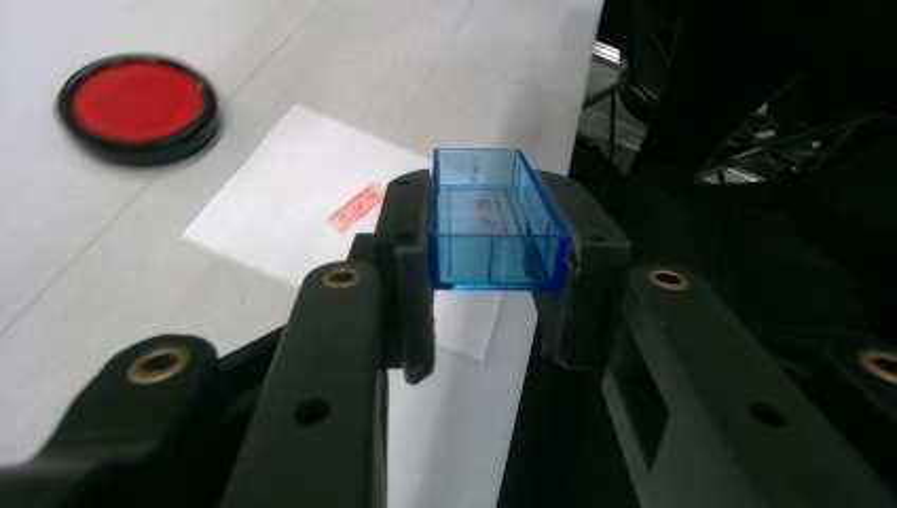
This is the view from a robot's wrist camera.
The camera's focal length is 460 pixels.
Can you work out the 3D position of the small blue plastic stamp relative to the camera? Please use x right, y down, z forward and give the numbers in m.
[0.010, -0.003, 0.087]
